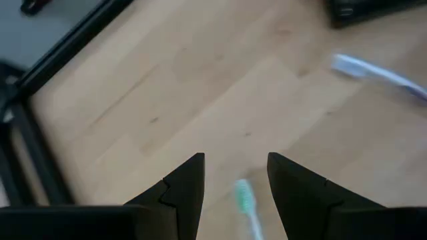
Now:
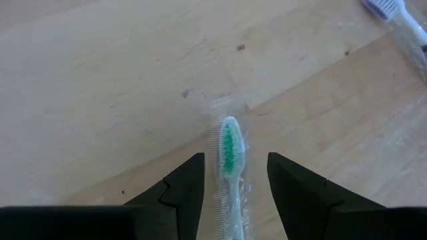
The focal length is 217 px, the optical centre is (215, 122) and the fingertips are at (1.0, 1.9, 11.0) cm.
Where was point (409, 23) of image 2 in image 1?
[379, 74]
